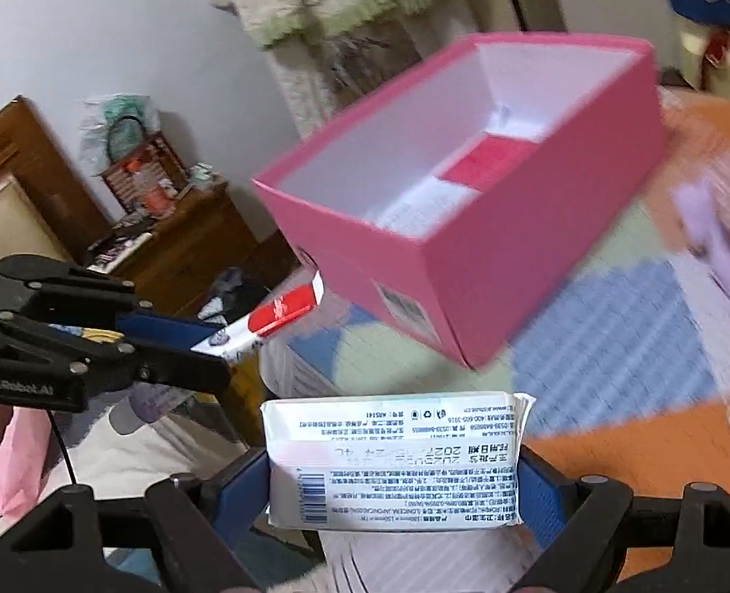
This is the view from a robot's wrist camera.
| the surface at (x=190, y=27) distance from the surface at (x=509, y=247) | 60.6 in |
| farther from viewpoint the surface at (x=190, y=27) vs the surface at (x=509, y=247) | the surface at (x=190, y=27) |
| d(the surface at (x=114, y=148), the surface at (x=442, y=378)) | 53.8 in |
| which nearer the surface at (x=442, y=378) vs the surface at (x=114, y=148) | the surface at (x=442, y=378) |
